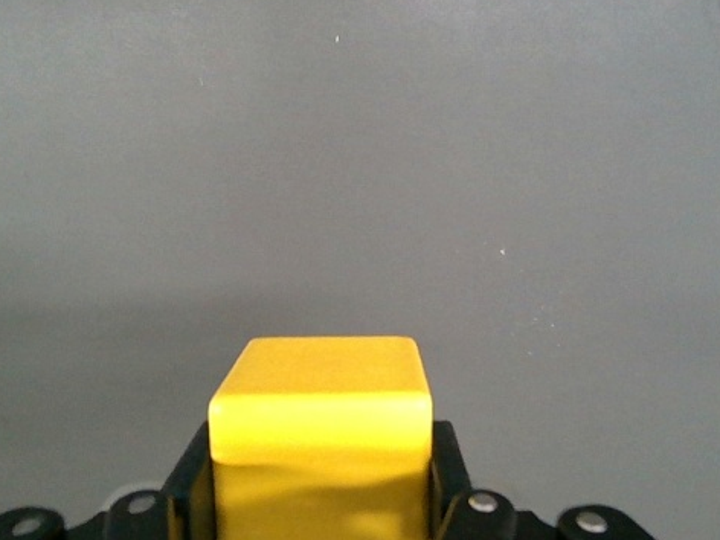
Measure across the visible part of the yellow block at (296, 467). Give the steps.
True size ≈ 4.8 cm
Edges: (212, 467), (430, 467)
Size in pixels = 430 - 212 = 218 px
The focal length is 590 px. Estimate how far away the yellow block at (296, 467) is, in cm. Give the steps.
Distance = focal length * true size / size in pixels = 590 * 4.8 / 218 = 13.0 cm
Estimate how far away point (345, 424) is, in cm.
12.7
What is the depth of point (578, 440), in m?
0.572
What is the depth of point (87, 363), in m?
0.571
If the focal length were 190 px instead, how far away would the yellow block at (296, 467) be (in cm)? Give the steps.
Distance = focal length * true size / size in pixels = 190 * 4.8 / 218 = 4.2 cm
